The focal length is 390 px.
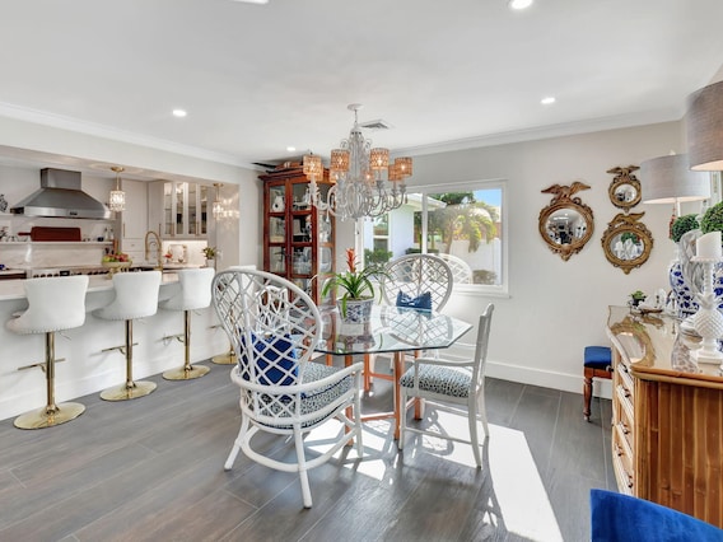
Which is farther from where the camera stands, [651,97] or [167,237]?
[167,237]

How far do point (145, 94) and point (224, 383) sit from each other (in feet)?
8.60

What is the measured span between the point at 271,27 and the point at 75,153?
259 centimetres

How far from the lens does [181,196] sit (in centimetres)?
658

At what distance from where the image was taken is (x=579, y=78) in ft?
8.61

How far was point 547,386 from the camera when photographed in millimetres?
3805

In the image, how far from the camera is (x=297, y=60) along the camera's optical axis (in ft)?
7.74

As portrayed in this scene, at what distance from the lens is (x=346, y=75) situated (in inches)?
101

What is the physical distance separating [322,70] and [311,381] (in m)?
1.98

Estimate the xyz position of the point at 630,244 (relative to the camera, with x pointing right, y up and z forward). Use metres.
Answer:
(2.37, 0.23, 3.44)

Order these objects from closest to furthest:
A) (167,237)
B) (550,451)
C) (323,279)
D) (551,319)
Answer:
(550,451) → (551,319) → (323,279) → (167,237)

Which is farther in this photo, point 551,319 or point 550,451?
point 551,319

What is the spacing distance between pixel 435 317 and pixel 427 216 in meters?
1.68

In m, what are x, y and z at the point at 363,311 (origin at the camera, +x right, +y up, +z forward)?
(0.01, -0.30, 2.89)

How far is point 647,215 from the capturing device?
3.37 m

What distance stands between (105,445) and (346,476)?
5.56 ft

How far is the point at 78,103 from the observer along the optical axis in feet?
9.93

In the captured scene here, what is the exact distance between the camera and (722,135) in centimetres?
123

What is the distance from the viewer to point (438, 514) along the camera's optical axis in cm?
196

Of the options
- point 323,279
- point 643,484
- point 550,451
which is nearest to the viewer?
point 643,484

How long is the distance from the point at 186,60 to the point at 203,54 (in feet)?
0.50

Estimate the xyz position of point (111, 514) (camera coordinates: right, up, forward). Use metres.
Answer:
(-1.27, -1.24, 1.94)

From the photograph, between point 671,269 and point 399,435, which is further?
point 399,435
